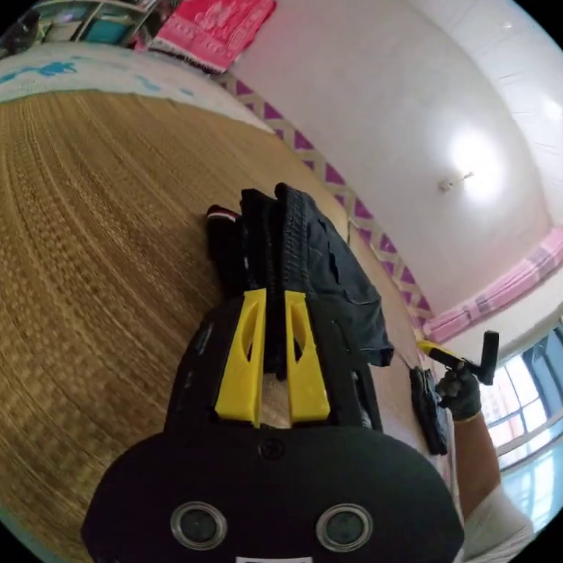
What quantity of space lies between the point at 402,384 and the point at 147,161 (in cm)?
109.7

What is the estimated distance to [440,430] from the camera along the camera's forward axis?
0.597 meters

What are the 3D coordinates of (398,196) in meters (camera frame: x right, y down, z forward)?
(1.058, -0.780, 1.617)

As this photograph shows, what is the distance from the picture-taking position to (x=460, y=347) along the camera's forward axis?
155.1 cm

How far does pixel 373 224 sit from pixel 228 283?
6.202ft

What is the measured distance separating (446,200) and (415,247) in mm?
564

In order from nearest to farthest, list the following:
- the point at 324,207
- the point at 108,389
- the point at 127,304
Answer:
the point at 108,389
the point at 127,304
the point at 324,207

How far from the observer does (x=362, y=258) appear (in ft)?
4.319

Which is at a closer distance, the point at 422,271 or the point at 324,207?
the point at 324,207

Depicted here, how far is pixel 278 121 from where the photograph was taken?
1615 mm

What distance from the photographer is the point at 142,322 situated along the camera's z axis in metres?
0.196

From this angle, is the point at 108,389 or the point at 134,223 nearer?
the point at 108,389

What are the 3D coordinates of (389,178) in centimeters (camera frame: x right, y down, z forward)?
(95.3, -92.7, 157.2)

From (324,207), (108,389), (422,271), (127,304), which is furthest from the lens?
(422,271)

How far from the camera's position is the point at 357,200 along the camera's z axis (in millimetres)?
1773

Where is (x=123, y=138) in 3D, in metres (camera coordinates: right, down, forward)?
(-0.333, -0.309, 0.302)

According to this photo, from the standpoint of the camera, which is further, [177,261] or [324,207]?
[324,207]

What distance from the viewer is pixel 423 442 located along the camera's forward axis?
1.892 feet

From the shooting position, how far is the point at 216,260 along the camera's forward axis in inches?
12.45

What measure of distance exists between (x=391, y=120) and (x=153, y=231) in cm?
199.8

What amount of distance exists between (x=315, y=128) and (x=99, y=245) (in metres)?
1.979

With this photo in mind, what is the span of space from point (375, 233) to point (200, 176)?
5.949 ft

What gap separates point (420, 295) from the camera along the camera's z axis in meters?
1.987
